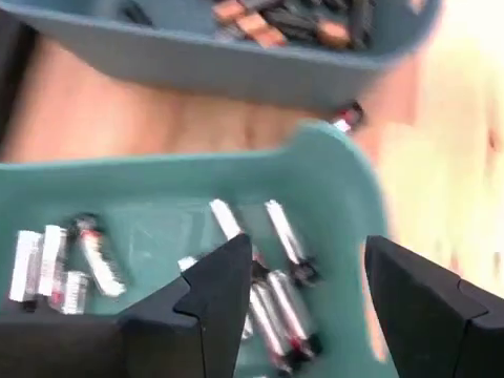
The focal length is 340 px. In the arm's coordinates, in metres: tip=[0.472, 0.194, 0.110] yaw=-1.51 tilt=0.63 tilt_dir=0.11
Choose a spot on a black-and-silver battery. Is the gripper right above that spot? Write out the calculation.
Black-and-silver battery: pixel (305, 274)
Where the gripper would land: (305, 268)
Error right in the picture ~ 0.000 m
Error up in the picture ~ -0.003 m
Picture right, in the arm's axes = (cos(yaw), sin(yaw)) = (cos(-1.51), sin(-1.51)) = (0.061, -0.998)
Picture up, in the arm's axes = (-sin(yaw), cos(yaw)) = (0.998, 0.061)
Move = error right * picture right + error up * picture up = 0.000 * (0.061, -0.998) + (-0.003) * (0.998, 0.061) = (-0.003, 0.000) m
Target = tip + move = (0.472, 0.194) + (-0.003, 0.000) = (0.469, 0.194) m
Length of the move = sqrt((-0.003)**2 + 0.000**2) = 0.003 m
Lined up (within 0.02 m)? 0.003 < 0.02, so yes
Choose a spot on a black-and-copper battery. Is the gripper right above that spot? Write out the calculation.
Black-and-copper battery: pixel (104, 269)
Where the gripper would land: (305, 268)
Error right in the picture ~ -0.112 m
Error up in the picture ~ -0.001 m
Picture right, in the arm's axes = (cos(yaw), sin(yaw)) = (cos(-1.51), sin(-1.51)) = (0.061, -0.998)
Picture up, in the arm's axes = (-sin(yaw), cos(yaw)) = (0.998, 0.061)
Move = error right * picture right + error up * picture up = -0.112 * (0.061, -0.998) + (-0.001) * (0.998, 0.061) = (-0.008, 0.112) m
Target = tip + move = (0.472, 0.194) + (-0.008, 0.112) = (0.464, 0.306) m
Length of the move = sqrt((-0.008)**2 + 0.112**2) = 0.112 m
Lined up (within 0.02 m)? 0.112 >= 0.02, so no
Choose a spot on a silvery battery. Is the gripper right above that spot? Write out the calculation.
Silvery battery: pixel (27, 253)
Where the gripper would land: (305, 268)
Error right in the picture ~ -0.150 m
Error up in the picture ~ 0.006 m
Picture right, in the arm's axes = (cos(yaw), sin(yaw)) = (cos(-1.51), sin(-1.51)) = (0.061, -0.998)
Picture up, in the arm's axes = (-sin(yaw), cos(yaw)) = (0.998, 0.061)
Move = error right * picture right + error up * picture up = -0.150 * (0.061, -0.998) + 0.006 * (0.998, 0.061) = (-0.003, 0.150) m
Target = tip + move = (0.472, 0.194) + (-0.003, 0.150) = (0.469, 0.344) m
Length of the move = sqrt((-0.003)**2 + 0.150**2) = 0.150 m
Lined up (within 0.02 m)? 0.150 >= 0.02, so no
